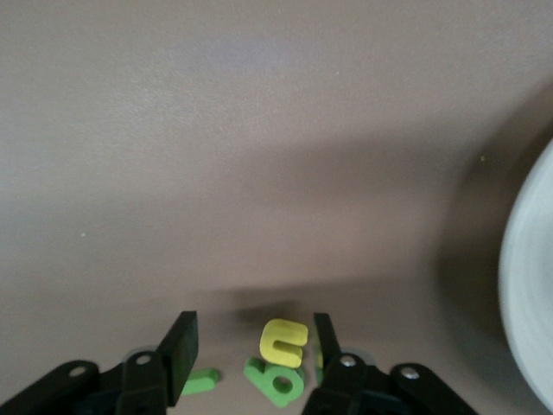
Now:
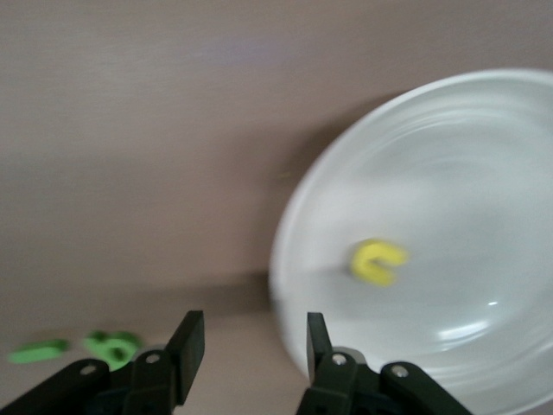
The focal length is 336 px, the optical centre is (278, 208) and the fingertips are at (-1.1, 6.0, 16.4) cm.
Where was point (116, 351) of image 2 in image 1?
[276, 380]
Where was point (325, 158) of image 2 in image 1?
out of view
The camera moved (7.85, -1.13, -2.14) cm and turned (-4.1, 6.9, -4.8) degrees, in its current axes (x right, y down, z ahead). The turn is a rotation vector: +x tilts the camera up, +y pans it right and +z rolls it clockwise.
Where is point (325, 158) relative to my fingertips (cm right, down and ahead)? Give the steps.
Same point in image 1: out of view, so can't triangulate
Depth by eye ≈ 15.3 cm
Right of the camera = (x - centre x) · depth / focal length = (325 - 278) · 15.3 / 336 = 2.1 cm
Down from the camera = (y - centre y) · depth / focal length = (158 - 208) · 15.3 / 336 = -2.3 cm
Offset = (right, down, depth) - fingertips = (2.1, -2.3, 15.3) - (-1.1, 6.0, 16.4) = (3.2, -8.3, -1.1) cm
If I closed now, would that point be between the fingertips? no
